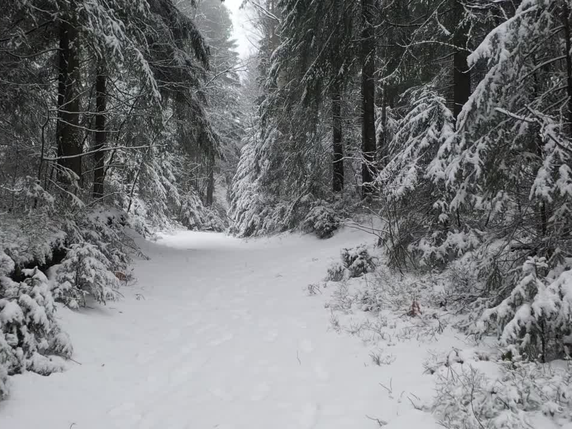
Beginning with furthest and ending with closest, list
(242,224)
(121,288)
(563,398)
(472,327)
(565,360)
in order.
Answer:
(242,224) → (121,288) → (472,327) → (565,360) → (563,398)

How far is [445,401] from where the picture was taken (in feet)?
9.02

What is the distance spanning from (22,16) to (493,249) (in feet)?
26.3

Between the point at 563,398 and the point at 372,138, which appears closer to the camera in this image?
the point at 563,398

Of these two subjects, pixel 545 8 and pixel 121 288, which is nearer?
pixel 545 8

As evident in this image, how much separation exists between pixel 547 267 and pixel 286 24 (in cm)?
1110

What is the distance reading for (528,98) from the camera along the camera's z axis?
13.4ft

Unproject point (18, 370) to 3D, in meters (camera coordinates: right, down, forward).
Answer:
(-2.24, 1.30, 3.22)

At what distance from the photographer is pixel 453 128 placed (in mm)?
6706

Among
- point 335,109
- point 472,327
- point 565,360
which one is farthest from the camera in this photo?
point 335,109

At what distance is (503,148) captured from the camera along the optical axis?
3.90 metres

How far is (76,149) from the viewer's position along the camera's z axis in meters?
7.56

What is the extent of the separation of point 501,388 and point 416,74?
7530 mm

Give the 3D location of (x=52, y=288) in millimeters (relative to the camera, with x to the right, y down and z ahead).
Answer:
(-2930, 930, 4829)

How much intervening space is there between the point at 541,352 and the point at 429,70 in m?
7.24

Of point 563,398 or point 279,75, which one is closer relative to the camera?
point 563,398

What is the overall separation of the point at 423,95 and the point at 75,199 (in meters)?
6.23

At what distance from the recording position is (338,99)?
12.2 metres

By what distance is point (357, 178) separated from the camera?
11158 millimetres

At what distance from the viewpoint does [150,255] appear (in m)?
10.4

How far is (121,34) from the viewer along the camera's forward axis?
661 centimetres

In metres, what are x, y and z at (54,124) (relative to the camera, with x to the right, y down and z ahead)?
(-5.80, -2.25, 9.63)

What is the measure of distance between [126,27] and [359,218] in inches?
292
